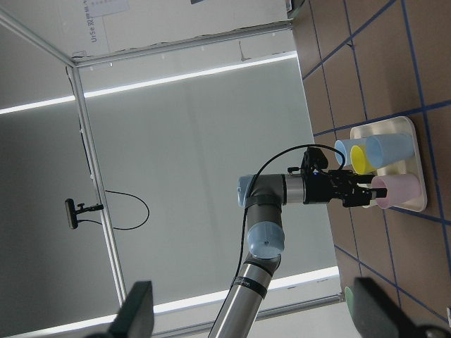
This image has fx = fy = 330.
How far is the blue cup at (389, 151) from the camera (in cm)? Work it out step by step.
Physical span ≈ 6.5 cm
Opposite edges: (387, 134), (392, 163)
Span in pixels = √((392 - 387)² + (163 - 134)²) = 29 px
Distance from the camera = focal length × physical span / span in pixels = 330 × 6.5 / 29 = 74.0 cm
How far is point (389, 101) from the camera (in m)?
0.788
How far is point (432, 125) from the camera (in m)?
0.656
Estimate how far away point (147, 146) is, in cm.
246.3
